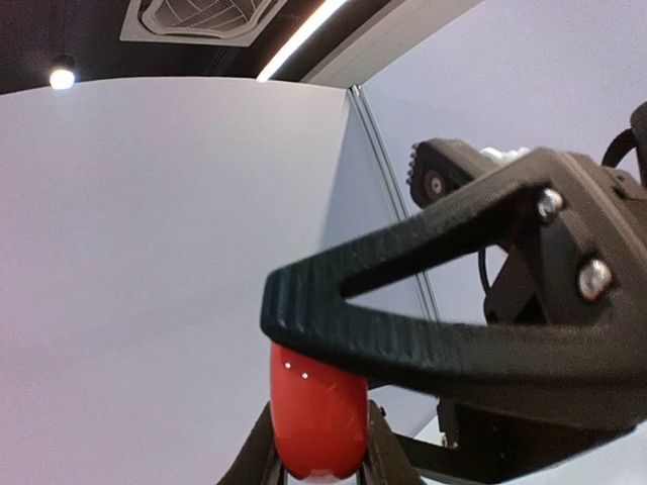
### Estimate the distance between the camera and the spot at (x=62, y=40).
Roughly 143.9 centimeters from the viewpoint.

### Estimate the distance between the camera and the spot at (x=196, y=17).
Roughly 166.7 centimeters from the viewpoint.

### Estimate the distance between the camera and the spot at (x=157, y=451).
Roughly 43.1 centimeters from the viewpoint.

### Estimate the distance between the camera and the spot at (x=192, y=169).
Roughly 58.2 centimeters from the viewpoint.

